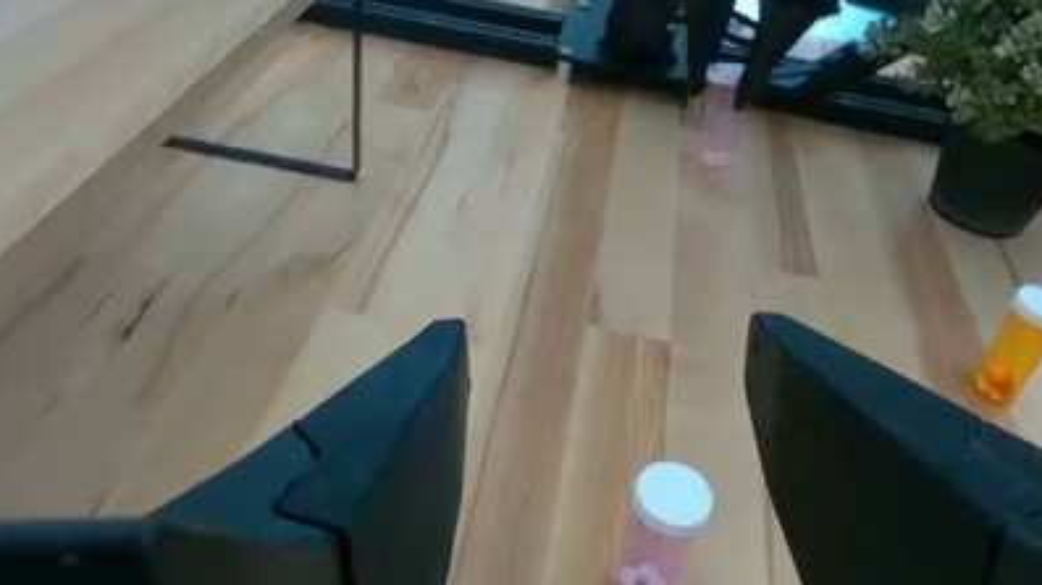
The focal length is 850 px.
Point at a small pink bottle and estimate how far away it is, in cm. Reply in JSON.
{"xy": [673, 491], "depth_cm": 28.9}
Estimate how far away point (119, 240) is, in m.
0.451
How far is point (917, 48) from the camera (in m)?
0.526
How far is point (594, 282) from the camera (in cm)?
47.6
